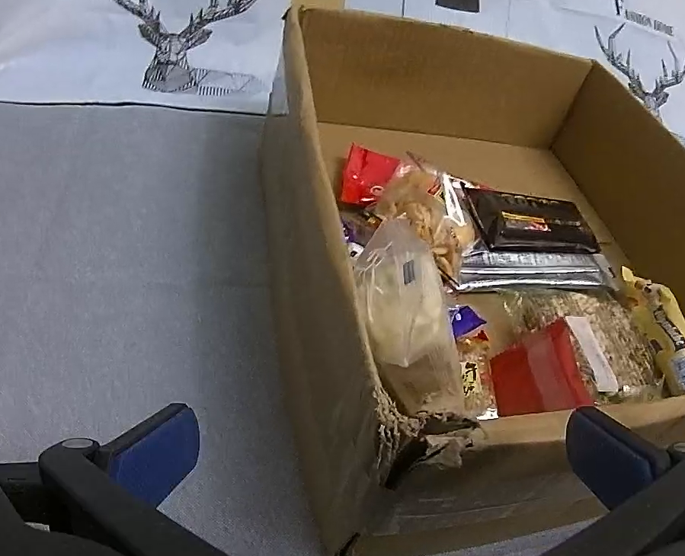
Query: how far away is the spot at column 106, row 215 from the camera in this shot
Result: 14.7 in
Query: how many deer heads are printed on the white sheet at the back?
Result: Two deer heads are visible.
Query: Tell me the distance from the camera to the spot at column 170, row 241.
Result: 14.6 in
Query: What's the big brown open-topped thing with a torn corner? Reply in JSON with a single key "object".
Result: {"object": "cardboard box"}
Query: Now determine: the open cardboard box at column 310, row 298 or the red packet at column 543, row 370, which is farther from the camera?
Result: the red packet
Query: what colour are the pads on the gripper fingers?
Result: The gripper pads are dark blue.
